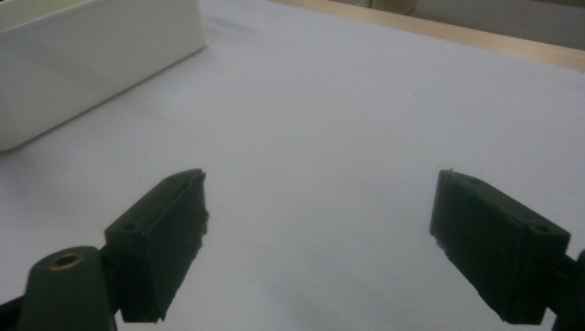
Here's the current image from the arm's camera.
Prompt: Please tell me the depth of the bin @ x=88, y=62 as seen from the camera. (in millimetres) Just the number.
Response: 302

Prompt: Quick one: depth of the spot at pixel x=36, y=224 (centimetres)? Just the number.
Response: 22.9

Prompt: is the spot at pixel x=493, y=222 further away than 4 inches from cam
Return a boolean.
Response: False

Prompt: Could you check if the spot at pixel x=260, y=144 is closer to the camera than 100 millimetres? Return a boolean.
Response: False

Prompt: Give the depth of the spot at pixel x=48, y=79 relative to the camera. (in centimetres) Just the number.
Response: 28.2

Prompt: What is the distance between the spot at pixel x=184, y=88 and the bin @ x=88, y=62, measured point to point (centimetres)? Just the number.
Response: 9.3

